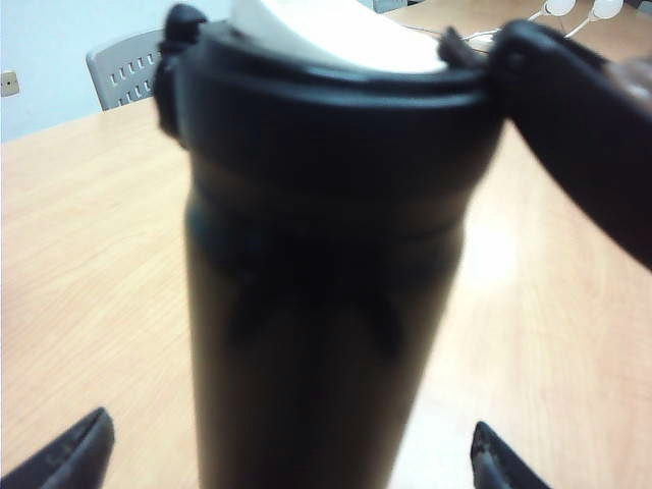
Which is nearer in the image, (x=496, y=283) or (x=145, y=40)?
(x=496, y=283)

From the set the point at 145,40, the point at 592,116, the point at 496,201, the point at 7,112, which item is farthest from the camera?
the point at 7,112

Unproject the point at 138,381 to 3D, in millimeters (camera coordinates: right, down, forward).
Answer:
(-110, 78, 264)

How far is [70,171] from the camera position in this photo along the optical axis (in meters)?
0.474

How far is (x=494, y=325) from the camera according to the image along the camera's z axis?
0.341 metres

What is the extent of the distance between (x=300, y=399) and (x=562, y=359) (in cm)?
28.1

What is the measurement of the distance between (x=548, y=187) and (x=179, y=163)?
0.445m

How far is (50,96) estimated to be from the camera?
2.172 metres

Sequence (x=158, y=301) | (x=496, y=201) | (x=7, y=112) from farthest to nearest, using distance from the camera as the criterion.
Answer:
(x=7, y=112) → (x=496, y=201) → (x=158, y=301)

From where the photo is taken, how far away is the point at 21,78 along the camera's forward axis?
79.31 inches

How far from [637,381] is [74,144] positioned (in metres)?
0.582

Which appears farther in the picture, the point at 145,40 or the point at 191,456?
the point at 145,40

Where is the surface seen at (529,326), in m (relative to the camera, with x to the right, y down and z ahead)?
(0.146, 0.062, 0.344)

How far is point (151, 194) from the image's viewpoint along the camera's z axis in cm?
45.3

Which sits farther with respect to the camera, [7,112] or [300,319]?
[7,112]

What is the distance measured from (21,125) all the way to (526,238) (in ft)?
7.624

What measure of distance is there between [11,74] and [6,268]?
2.116 meters

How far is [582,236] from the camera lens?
0.478m

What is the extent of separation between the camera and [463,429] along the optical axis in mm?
260

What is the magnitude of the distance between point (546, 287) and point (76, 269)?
371 mm

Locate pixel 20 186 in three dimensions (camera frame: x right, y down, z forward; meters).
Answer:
(-0.291, -0.053, 0.436)

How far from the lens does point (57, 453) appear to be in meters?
0.078

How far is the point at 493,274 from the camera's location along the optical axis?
39.9cm
